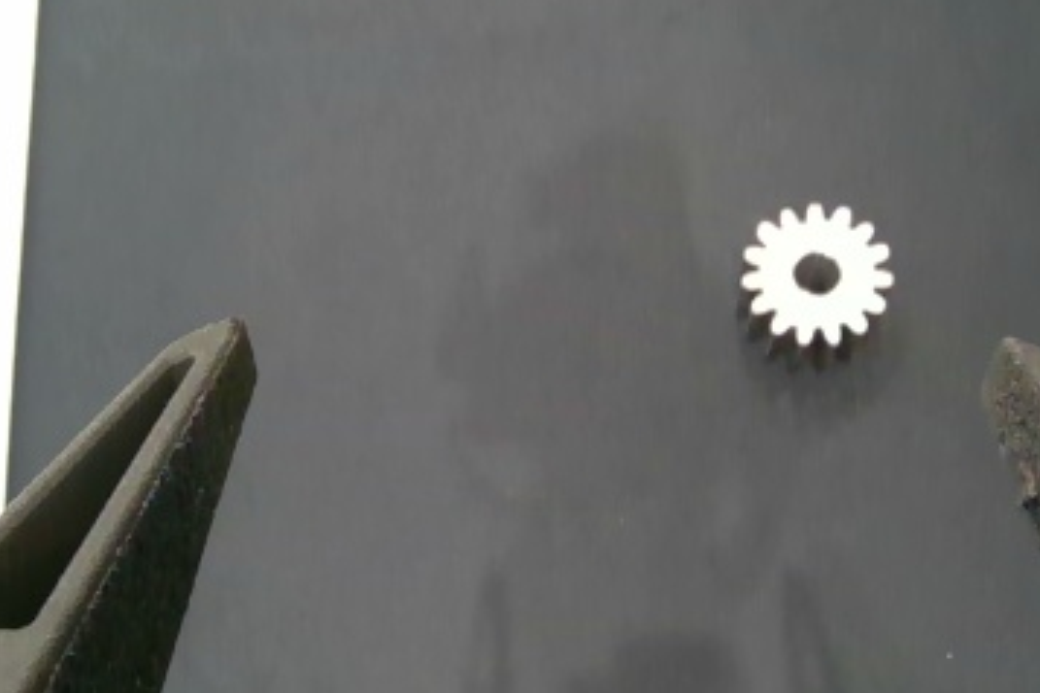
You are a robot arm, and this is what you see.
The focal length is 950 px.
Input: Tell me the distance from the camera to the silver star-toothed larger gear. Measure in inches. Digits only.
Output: 13.3
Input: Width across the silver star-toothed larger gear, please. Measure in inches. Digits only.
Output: 1.9
